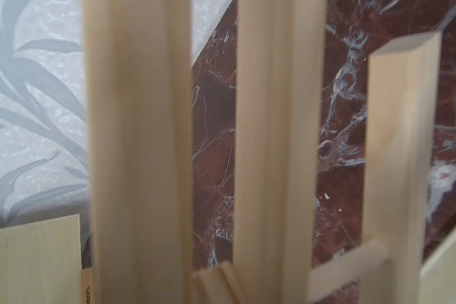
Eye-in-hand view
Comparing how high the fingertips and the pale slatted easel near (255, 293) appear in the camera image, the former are higher.
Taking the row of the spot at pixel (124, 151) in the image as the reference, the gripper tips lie below it.
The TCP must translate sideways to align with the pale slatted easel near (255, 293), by 1.1 centimetres right.
